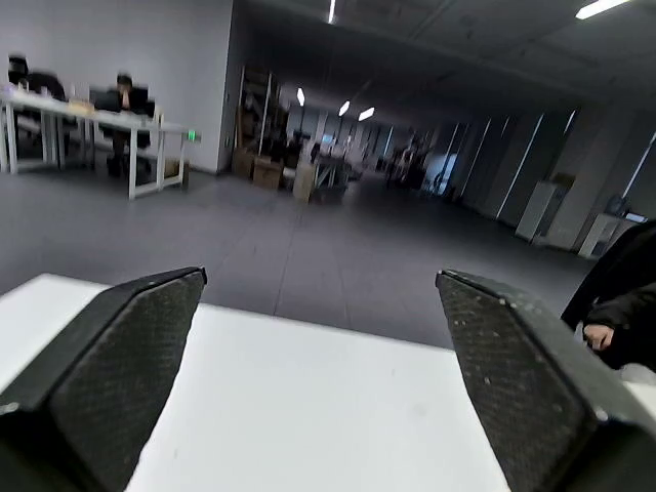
distant one of the point at [138, 451], the point at [7, 462]: the point at [138, 451]
distance from camera to the point at [549, 438]: 7 centimeters
depth reading for the point at [480, 409]: 8 centimeters
depth reading for the point at [612, 379]: 7 centimeters
greater camera distance (the point at [177, 322], the point at [569, 441]): the point at [177, 322]
